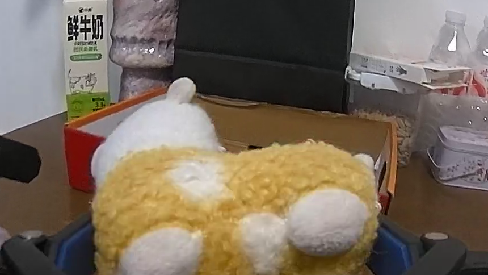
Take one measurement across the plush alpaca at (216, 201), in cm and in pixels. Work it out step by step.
True span ≈ 8.0 cm
Opposite edges: (92, 206), (376, 195)
Span in the image = √((376 - 92)² + (206 - 195)²) = 284 px
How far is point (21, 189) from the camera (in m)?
0.42
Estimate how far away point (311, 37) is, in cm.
55.1
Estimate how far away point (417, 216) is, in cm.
42.2
